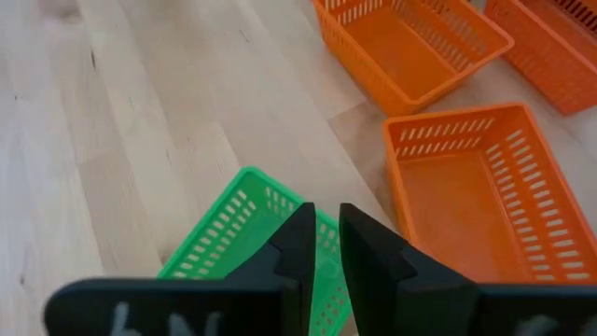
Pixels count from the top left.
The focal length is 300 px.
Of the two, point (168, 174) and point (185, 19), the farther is point (185, 19).
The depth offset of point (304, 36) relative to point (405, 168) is 6 cm.
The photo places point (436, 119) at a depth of 23 cm.
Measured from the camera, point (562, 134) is 28 cm away.
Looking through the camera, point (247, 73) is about 32 cm away.
